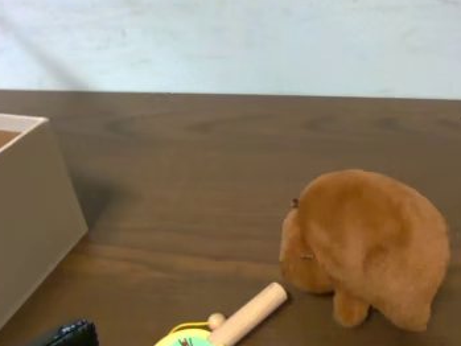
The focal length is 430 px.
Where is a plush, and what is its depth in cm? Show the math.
Position in the image: (366, 241)
Edge pixels: (285, 222), (443, 278)
Apparent span = √((443 - 285)² + (278 - 222)²) = 168 px
True span ≈ 10.5 cm
Distance = focal length × true span / apparent span = 430 × 10.5 / 168 = 26.9 cm
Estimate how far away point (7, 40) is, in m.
0.57
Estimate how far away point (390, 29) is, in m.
0.54
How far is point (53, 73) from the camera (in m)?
0.59
